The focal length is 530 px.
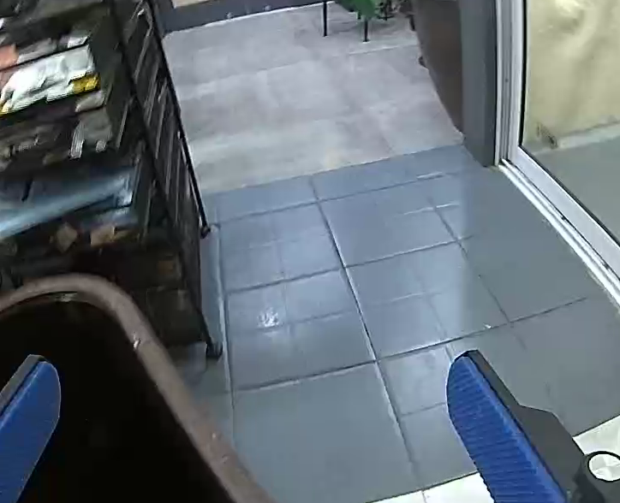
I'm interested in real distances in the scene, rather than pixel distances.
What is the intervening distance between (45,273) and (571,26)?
142.1 cm

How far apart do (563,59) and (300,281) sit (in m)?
0.968

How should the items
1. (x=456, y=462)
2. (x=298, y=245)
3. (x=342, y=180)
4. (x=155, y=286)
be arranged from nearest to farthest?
1. (x=456, y=462)
2. (x=155, y=286)
3. (x=298, y=245)
4. (x=342, y=180)

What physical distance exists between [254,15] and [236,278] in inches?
129.62

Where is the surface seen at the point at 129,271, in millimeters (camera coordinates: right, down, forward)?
(-318, 38, 899)

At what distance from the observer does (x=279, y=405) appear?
99.9cm

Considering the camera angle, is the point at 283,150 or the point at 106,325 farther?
the point at 283,150

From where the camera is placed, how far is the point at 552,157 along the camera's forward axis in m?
1.401

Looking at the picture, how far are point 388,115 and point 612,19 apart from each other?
3.503 feet

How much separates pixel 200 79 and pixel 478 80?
1.900 meters

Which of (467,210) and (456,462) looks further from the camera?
(467,210)

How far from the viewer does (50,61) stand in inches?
22.98

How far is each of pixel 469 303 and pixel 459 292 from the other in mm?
41

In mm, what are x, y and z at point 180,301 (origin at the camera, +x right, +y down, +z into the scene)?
(-245, 97, 982)

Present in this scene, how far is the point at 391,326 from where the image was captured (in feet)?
3.698

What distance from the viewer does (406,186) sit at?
1.555 meters

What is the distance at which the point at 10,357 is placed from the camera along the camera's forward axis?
0.307m

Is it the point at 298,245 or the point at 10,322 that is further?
the point at 298,245

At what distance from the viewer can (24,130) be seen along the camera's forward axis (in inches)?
23.31

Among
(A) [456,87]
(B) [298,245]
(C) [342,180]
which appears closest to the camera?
(B) [298,245]

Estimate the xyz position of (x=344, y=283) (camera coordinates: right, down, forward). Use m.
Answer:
(0.083, 0.076, 1.258)

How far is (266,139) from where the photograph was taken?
2109 mm

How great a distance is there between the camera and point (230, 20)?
12.963 feet
